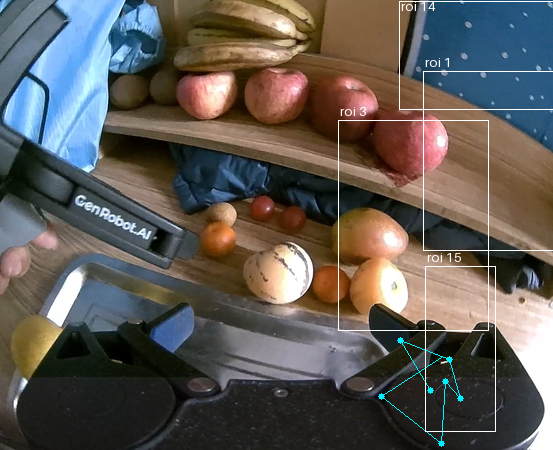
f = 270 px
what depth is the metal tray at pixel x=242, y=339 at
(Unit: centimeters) 18.9 cm
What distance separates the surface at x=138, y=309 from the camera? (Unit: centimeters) 19.8 cm
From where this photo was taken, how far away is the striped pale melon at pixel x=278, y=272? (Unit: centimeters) 18.3 cm
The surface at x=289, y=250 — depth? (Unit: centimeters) 19.0 cm
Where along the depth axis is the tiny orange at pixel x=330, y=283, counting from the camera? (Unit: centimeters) 20.3 cm
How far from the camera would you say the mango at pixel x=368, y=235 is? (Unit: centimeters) 20.8 cm
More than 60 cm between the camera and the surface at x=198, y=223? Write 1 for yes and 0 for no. 0
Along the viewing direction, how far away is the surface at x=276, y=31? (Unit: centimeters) 21.0 cm
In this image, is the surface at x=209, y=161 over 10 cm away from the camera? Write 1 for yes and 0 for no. 1
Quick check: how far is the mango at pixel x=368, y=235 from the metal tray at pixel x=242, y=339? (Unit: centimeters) 12.7 cm
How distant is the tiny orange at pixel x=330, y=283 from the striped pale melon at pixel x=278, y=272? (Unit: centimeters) 4.7 cm
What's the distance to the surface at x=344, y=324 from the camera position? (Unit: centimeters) 18.7 cm
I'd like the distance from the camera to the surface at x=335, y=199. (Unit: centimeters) 25.7 cm
